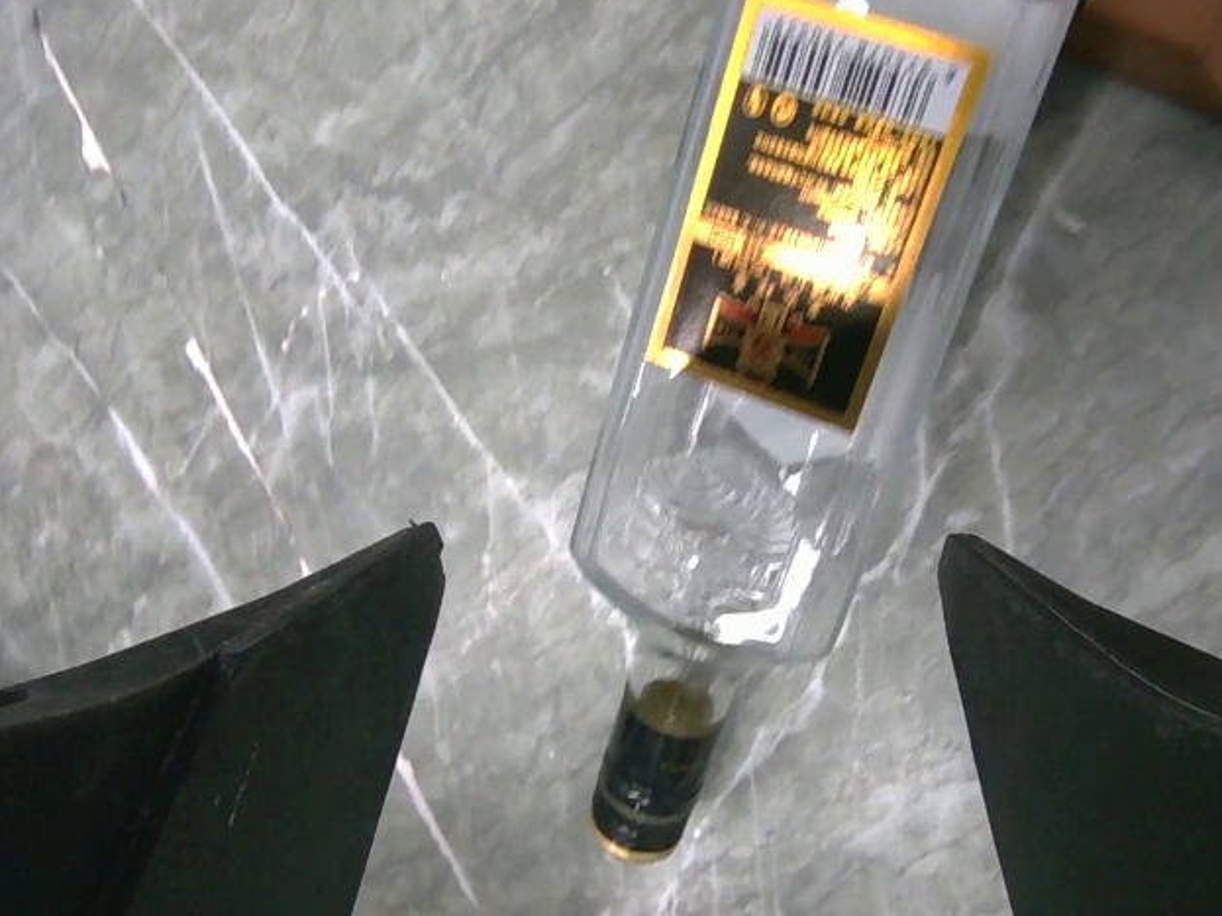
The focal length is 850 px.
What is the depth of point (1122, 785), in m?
0.08
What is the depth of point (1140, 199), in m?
0.22
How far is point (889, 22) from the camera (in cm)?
15.1
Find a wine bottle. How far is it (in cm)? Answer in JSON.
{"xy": [873, 73], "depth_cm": 15.3}
